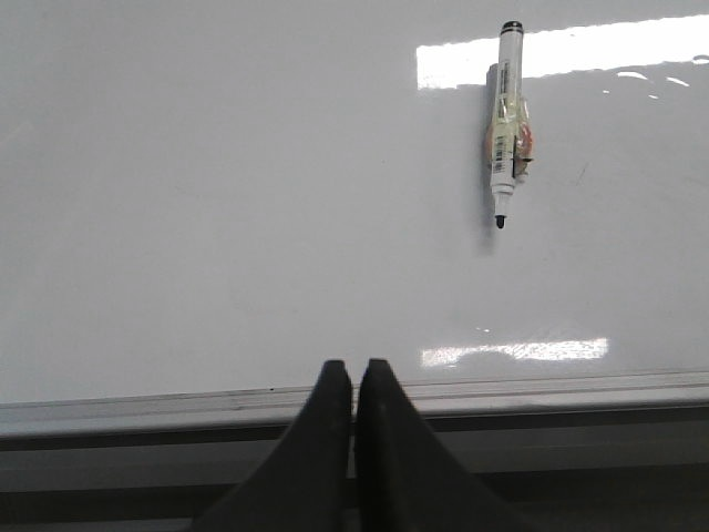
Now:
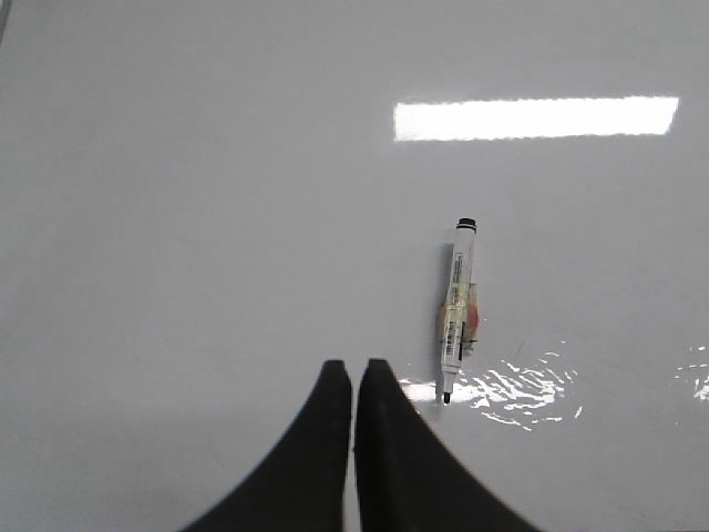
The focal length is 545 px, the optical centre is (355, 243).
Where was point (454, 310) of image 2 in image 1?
[504, 124]
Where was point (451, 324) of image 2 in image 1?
[500, 139]
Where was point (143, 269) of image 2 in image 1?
[149, 118]
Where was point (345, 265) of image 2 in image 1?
[373, 96]
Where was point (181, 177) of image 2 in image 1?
[183, 20]
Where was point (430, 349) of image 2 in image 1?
[477, 177]
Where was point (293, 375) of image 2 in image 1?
[322, 215]
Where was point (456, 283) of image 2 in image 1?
[504, 93]
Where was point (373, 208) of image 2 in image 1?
[401, 34]
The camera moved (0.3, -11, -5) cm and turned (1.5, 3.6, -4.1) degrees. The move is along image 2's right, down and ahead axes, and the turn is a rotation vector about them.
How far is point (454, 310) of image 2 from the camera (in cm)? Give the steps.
In image 1: (504, 124)
Lens distortion: small
Without the rotation = (504, 124) rotated by (-1.5, -3.6, 4.1) degrees = (475, 150)
Parallax in y = 150 - 310 = -160 px
Pixels from centre = 150 - 243 = -93 px
Depth = (focal length * move down - pixels from centre * move ahead) / parallax = (545 * (-11) - (-93) * (-5)) / (-160) = (-5995 - 465) / (-160) = -6460 / (-160) = 40.4 cm
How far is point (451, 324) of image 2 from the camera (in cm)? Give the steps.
In image 1: (500, 139)
Lens distortion: small
Without the rotation = (500, 139) rotated by (-1.5, -3.6, 4.1) degrees = (470, 164)
Parallax in y = 164 - 324 = -160 px
Pixels from centre = 164 - 243 = -79 px
Depth = (focal length * move down - pixels from centre * move ahead) / parallax = (545 * (-11) - (-79) * (-5)) / (-160) = (-5995 - 395) / (-160) = -6390 / (-160) = 39.9 cm
